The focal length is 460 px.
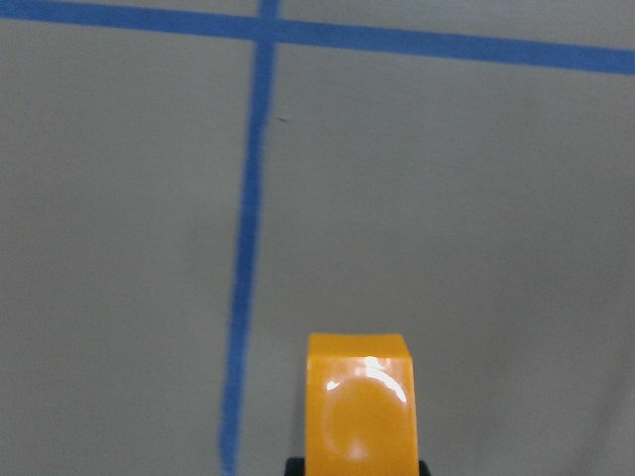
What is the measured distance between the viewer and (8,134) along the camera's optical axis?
0.729 ft

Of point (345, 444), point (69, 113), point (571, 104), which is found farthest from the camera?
point (69, 113)

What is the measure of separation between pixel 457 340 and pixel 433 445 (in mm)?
50

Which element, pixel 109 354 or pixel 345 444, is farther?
pixel 109 354

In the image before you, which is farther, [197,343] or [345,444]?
[197,343]

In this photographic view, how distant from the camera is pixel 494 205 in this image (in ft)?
0.660

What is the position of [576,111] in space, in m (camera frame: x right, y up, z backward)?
(0.110, 0.053, -0.195)

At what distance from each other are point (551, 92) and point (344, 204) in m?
0.100

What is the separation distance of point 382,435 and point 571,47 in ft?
0.573

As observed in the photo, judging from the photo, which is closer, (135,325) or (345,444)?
(345,444)

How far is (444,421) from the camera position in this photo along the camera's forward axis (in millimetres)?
209

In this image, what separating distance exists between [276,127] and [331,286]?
0.077 meters

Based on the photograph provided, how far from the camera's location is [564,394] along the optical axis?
7.98 inches

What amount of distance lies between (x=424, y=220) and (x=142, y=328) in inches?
5.64

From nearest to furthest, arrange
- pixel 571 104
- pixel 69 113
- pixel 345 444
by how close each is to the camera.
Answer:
pixel 345 444 < pixel 571 104 < pixel 69 113

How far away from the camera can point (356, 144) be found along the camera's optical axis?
8.10 inches

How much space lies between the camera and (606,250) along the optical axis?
197mm

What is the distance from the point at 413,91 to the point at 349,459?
14.9cm

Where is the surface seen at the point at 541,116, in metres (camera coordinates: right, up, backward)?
(0.095, 0.052, -0.197)

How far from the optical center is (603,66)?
7.58 inches

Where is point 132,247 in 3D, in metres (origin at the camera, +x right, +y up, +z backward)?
(-0.089, -0.005, -0.220)

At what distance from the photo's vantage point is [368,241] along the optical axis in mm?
208

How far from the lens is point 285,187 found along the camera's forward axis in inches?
8.24
